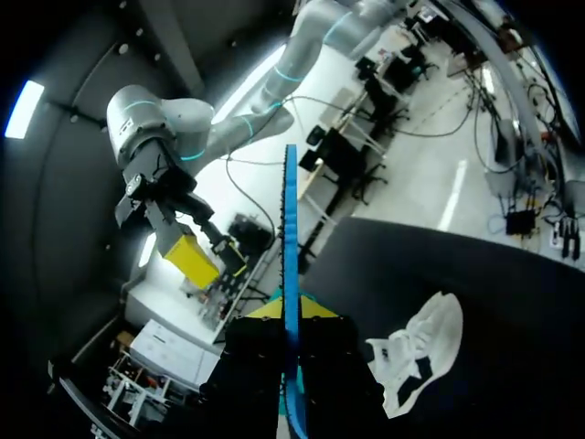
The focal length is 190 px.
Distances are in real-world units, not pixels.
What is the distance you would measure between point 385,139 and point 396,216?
1.807m

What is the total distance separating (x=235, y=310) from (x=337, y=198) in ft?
9.255

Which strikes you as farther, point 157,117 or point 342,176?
point 342,176

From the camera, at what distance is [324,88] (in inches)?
116.65

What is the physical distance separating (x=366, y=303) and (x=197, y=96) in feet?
11.030

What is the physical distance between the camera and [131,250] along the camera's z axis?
8.107 feet

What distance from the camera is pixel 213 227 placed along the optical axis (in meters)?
0.233

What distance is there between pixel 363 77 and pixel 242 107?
2.055m

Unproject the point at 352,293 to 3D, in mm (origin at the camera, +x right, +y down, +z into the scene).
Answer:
(181, 212, 557)

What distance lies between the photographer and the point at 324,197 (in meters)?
3.219

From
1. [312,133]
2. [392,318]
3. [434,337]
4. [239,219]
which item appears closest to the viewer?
[434,337]

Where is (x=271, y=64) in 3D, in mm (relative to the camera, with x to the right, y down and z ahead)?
(-410, -2849, 2529)

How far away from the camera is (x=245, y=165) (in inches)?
116.93

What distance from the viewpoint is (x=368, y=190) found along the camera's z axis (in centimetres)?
249.0

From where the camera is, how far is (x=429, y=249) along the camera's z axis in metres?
0.376

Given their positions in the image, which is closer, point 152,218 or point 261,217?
point 152,218

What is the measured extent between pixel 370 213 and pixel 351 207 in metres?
0.580

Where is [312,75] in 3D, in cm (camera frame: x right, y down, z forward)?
(34.5, -287.3, 288.1)

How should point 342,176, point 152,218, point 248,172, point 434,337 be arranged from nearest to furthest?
point 152,218 < point 434,337 < point 342,176 < point 248,172

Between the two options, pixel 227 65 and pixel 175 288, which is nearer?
pixel 227 65

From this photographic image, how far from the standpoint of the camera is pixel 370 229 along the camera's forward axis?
2.176 ft

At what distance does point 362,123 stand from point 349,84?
0.917 m

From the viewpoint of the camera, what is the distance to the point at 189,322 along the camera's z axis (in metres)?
2.862
